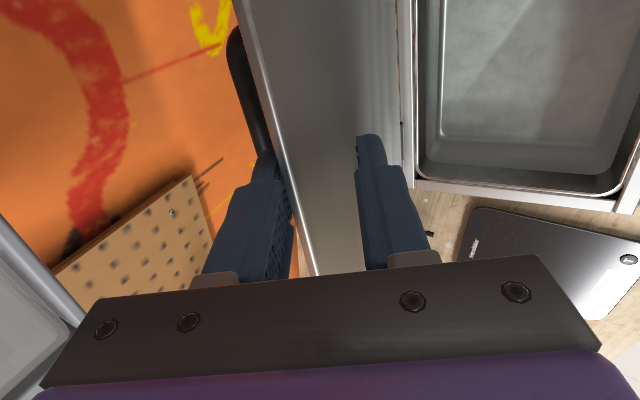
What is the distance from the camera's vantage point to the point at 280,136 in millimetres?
122

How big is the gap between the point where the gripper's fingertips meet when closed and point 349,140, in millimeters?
38

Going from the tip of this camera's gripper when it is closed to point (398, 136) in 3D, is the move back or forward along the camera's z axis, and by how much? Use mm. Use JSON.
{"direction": "forward", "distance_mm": 133}

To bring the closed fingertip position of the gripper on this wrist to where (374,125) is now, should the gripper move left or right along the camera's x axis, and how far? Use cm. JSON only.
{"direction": "right", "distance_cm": 3.5}

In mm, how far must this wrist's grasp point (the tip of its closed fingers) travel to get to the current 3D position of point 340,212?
38

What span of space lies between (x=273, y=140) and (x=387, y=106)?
0.479ft

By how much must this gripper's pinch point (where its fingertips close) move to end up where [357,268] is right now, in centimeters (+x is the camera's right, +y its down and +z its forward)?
(2.4, 6.1, 6.8)

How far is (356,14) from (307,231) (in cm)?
11.6

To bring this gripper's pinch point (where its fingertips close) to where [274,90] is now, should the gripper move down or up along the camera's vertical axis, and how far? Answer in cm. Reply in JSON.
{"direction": "up", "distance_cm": 2.3}

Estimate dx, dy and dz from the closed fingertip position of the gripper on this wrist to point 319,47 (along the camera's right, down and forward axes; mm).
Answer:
(-2, -50, -13)

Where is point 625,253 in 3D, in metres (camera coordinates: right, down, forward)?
(0.395, 0.069, 0.426)

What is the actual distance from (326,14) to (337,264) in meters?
0.125

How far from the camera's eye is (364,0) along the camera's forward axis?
0.180m

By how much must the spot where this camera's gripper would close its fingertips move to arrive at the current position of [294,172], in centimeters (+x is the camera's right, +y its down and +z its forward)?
(-1.2, 0.4, -2.1)

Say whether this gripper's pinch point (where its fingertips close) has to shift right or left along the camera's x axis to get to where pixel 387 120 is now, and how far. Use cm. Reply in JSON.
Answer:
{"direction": "right", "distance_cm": 4.9}

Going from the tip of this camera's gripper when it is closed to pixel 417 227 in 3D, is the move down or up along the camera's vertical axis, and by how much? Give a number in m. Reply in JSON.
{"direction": "down", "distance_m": 0.022}

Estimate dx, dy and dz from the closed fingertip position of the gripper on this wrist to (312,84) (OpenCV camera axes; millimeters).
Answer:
(-5, -34, -15)

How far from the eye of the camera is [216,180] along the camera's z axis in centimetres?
44.9

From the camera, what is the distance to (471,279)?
0.061 m

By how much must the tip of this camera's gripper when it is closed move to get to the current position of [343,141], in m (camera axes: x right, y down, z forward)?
(0.011, -0.016, 0.022)
